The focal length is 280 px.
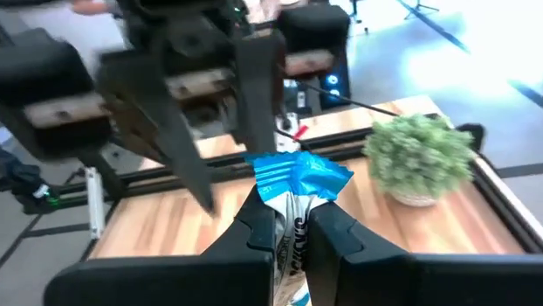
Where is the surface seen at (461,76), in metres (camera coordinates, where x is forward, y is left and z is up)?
(2.248, -1.507, 0.606)

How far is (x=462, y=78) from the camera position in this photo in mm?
2223

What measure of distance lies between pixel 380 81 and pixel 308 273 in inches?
104.22

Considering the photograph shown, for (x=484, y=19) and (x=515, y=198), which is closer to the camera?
(x=515, y=198)

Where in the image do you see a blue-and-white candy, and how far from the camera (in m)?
(298, 179), 0.090 m

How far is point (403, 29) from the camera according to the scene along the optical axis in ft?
10.858

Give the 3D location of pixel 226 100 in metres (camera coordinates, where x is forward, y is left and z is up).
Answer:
(0.181, 0.029, 0.034)

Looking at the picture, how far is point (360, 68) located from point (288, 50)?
2.828 meters

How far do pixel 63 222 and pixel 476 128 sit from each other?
100.54 inches

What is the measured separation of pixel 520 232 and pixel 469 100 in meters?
1.962

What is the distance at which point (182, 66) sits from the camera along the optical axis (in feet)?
0.515

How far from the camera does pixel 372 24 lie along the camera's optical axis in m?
3.598

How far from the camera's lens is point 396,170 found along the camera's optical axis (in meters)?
0.413

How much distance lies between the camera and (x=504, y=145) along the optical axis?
1600 mm

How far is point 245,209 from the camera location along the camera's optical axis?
0.273ft

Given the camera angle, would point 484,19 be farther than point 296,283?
Yes

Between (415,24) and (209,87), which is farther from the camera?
(415,24)

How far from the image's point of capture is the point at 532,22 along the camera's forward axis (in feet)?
8.741
